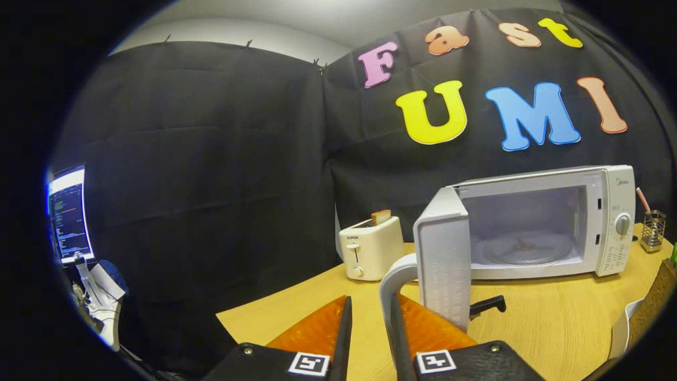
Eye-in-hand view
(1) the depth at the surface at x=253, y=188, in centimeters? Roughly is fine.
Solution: In camera coordinates, the surface at x=253, y=188 has a depth of 92 cm.
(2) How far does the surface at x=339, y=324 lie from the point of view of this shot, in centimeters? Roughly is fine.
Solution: The depth of the surface at x=339, y=324 is 10 cm.
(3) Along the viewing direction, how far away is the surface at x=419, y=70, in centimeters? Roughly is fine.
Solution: From the lens, the surface at x=419, y=70 is about 86 cm away.
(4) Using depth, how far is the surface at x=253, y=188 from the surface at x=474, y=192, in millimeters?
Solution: Measured in 3D, the distance from the surface at x=253, y=188 to the surface at x=474, y=192 is 840 mm.
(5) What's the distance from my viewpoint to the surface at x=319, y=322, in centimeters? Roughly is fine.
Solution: The surface at x=319, y=322 sits 10 cm from the camera.
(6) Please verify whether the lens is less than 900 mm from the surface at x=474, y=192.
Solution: yes
